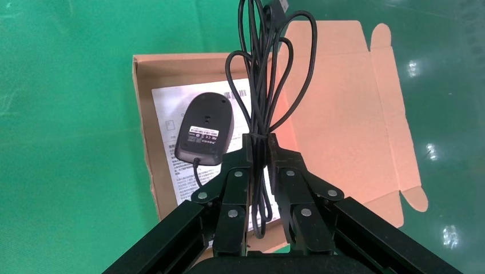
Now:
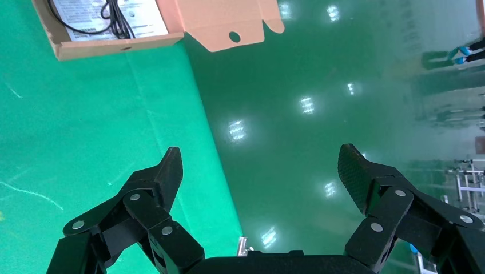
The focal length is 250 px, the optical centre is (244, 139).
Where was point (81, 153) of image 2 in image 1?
out of view
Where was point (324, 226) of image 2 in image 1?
out of view
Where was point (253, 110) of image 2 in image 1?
out of view
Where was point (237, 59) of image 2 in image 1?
hidden
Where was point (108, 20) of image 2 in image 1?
hidden
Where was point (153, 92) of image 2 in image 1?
out of view
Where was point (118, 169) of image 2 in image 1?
out of view
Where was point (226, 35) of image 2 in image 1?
hidden
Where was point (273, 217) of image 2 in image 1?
out of view
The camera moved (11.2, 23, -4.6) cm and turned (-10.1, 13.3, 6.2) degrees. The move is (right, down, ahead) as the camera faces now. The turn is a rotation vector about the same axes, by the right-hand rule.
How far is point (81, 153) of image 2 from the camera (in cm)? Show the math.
Same point in image 1: out of view, so can't triangulate
Depth: about 34.9 cm
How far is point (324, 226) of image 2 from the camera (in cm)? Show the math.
Same point in image 1: out of view, so can't triangulate
Depth: about 68.8 cm
